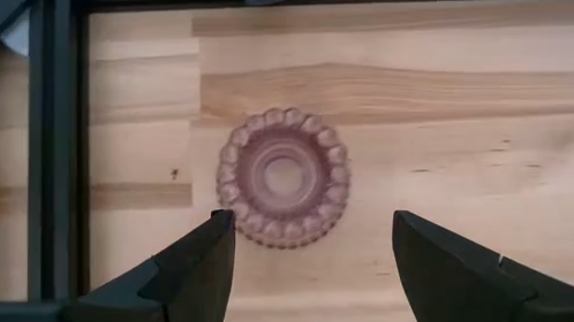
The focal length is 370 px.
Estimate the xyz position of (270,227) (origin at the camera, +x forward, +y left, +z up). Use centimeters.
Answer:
(18.9, 0.9, -3.4)

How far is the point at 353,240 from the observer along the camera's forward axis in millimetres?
195

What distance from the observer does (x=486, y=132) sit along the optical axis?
20.0cm

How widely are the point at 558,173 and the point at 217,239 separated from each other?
7.84 inches

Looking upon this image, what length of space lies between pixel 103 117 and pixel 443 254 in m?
0.181

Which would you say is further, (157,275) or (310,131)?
(310,131)

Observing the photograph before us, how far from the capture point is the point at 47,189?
180 mm

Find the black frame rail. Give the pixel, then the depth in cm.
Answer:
(62,138), 18.2 cm

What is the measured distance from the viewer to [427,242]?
85 mm

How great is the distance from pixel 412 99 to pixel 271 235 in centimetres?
10.4

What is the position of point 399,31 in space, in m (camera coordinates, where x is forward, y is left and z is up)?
(0.203, -0.061, 0.070)

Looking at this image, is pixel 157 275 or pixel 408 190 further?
pixel 408 190

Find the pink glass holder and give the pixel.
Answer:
(282, 177)

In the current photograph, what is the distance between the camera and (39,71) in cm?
18.1

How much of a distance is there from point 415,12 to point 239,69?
0.101 metres

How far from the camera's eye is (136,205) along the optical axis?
7.63 inches

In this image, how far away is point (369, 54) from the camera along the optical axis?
0.202 metres

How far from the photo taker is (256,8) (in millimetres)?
203

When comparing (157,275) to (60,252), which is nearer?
(157,275)
